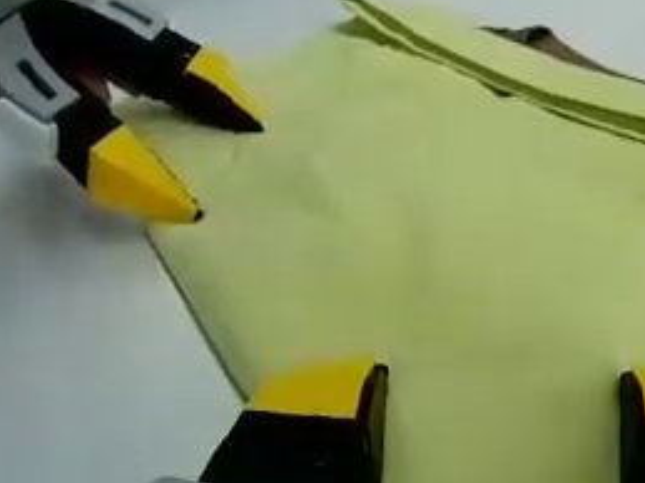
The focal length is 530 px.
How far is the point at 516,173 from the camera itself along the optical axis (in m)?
0.18

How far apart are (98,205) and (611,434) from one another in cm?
24.2

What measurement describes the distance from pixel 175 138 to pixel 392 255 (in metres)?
0.16

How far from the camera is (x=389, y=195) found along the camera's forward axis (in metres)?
0.19

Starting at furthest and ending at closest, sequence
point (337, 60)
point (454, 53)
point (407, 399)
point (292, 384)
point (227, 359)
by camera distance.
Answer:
point (337, 60) > point (454, 53) > point (227, 359) > point (407, 399) > point (292, 384)

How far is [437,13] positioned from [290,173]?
154 millimetres

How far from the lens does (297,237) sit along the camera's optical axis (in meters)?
0.19

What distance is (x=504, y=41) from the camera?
252mm

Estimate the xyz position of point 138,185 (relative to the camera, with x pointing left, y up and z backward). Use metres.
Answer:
(0.078, 0.019, -0.211)

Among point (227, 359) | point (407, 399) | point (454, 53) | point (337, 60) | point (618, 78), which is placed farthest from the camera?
point (337, 60)

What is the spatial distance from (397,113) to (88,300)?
0.16 m

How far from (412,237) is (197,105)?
15.3 centimetres

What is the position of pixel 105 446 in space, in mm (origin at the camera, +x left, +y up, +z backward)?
(74, -69, -153)

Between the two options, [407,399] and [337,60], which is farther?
[337,60]

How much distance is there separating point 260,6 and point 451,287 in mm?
363

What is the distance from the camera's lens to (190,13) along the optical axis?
18.42 inches

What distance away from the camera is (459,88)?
0.24 meters

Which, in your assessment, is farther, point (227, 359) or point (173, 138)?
point (173, 138)

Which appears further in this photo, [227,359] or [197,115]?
[197,115]

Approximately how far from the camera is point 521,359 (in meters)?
0.13

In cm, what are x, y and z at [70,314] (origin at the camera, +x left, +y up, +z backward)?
(10.7, -3.5, -20.2)

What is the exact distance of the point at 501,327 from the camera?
0.14 metres

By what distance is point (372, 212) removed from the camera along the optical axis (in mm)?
183
